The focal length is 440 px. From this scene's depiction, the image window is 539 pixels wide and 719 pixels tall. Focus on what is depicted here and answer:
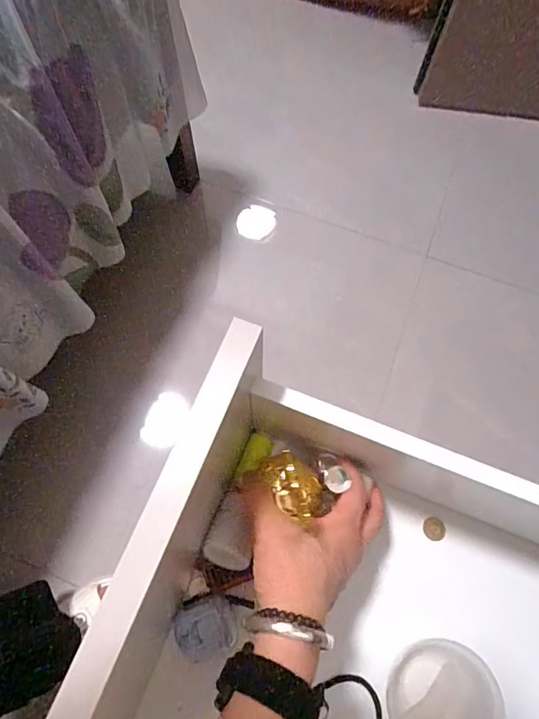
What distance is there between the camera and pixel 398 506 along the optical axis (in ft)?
1.342

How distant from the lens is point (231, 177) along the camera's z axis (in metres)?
0.912

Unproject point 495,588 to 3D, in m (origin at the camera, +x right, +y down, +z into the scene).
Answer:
(0.202, 0.204, 0.396)

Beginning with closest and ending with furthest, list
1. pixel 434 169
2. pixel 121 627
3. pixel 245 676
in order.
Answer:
pixel 121 627 < pixel 245 676 < pixel 434 169

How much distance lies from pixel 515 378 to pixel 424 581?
67.5cm

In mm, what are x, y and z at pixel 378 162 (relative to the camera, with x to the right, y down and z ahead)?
(329, -596, 1338)

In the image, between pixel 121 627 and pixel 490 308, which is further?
pixel 490 308

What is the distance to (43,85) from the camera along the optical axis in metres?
0.480

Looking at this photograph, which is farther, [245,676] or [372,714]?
[372,714]

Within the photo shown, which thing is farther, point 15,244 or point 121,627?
point 15,244

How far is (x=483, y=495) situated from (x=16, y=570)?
1.977 feet

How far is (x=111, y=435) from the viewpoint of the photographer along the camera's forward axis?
73.9 centimetres

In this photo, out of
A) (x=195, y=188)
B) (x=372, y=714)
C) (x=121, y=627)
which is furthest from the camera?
(x=195, y=188)

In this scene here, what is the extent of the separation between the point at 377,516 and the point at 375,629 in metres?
0.112

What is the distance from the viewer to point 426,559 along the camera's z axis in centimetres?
40.0

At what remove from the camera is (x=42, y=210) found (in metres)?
0.559

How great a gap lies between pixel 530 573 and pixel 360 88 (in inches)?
52.47

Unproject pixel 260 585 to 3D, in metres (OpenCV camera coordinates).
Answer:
(-0.006, 0.144, 0.283)

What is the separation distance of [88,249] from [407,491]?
21.39 inches

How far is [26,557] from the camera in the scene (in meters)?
0.616

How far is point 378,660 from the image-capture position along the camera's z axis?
1.213 feet

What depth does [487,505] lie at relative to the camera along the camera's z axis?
0.416 meters

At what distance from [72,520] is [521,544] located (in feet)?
1.958
